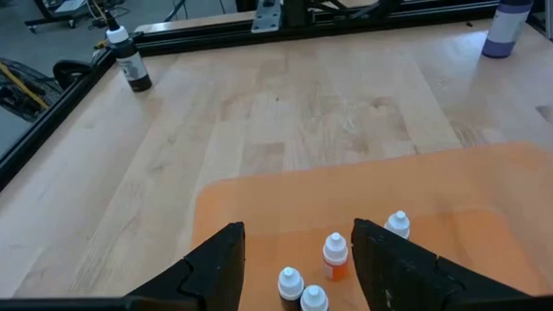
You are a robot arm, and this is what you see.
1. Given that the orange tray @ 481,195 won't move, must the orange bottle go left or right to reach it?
Right.
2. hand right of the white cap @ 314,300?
No.
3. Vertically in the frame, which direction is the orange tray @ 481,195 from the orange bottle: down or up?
Up.
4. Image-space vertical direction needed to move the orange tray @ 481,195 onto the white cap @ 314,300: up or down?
Down.
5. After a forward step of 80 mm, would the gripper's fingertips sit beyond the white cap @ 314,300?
Yes.
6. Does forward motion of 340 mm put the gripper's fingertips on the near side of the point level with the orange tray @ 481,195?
No.
